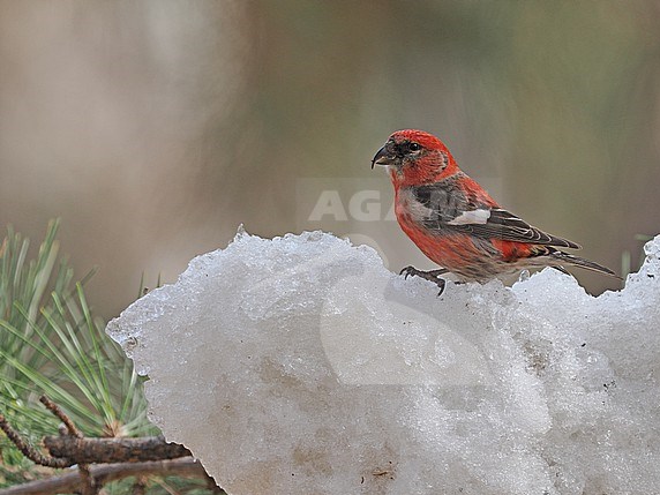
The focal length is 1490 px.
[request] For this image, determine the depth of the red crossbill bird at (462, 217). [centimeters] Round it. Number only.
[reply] 90
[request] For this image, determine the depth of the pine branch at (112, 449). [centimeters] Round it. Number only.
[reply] 82
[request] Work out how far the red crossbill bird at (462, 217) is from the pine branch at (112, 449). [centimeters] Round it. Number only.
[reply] 25
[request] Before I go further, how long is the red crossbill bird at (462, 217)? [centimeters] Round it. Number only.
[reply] 16
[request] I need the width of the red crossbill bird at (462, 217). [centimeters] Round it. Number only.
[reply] 6
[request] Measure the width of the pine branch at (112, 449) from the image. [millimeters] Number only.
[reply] 13
